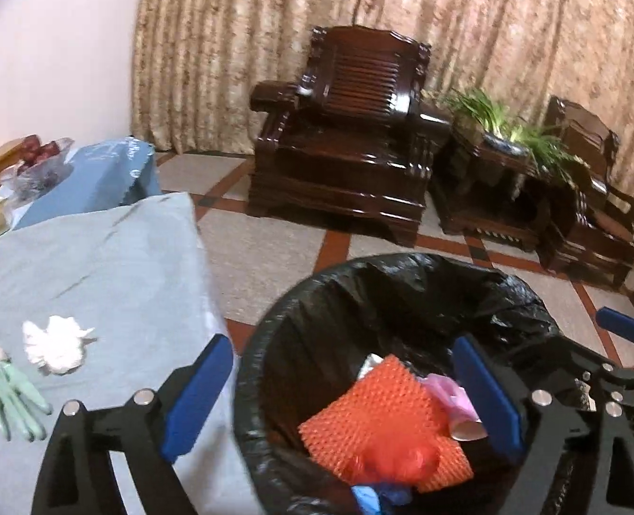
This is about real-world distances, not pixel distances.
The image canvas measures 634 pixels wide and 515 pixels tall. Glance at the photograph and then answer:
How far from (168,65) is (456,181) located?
2.199 metres

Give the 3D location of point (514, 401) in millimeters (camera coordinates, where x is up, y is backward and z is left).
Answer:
(-42, -63, -56)

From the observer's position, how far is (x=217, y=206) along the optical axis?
1437mm

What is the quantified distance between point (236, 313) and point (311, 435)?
70.9 cm

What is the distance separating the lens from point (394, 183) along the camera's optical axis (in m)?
1.161

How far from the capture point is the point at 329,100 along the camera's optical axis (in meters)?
1.531

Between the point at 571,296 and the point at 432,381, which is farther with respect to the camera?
the point at 571,296

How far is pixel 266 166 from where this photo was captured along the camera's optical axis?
123.7cm

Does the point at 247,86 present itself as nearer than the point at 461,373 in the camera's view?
No

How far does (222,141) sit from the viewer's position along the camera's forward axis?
204.7 cm

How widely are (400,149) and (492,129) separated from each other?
0.527 m

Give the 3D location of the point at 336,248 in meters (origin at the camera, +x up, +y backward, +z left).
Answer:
(0.037, -1.242, -0.081)

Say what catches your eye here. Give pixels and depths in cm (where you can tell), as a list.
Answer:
- orange net (380, 419)
- red plastic bag (393, 461): 22.2 cm
- black-lined trash bin (389, 275): 32.7 cm
- green glove (13, 395)
- grey-blue tablecloth (104, 262): 32.4 cm
- crumpled white tissue (57, 344)

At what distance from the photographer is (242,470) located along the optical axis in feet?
0.498

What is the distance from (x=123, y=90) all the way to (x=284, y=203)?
1.902m

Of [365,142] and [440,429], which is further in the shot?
[365,142]

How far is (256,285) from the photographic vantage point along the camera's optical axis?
3.396ft

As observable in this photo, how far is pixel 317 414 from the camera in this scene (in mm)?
284
